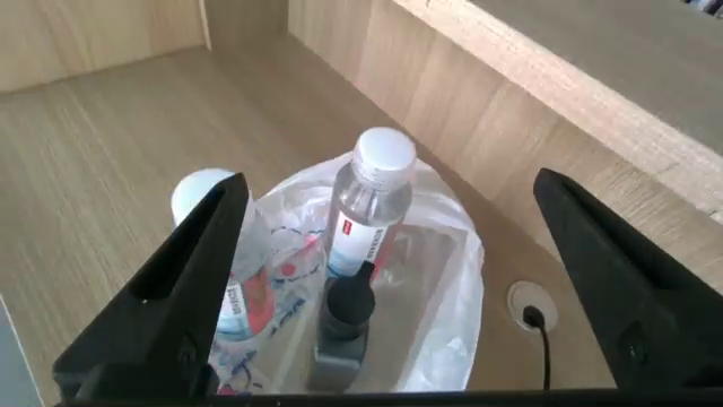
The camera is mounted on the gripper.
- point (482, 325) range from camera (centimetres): 37.2
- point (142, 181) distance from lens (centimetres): 39.9
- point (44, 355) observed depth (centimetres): 29.0
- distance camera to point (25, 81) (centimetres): 46.1
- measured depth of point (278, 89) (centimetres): 53.6
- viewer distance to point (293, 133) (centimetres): 48.8
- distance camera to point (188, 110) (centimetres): 47.5
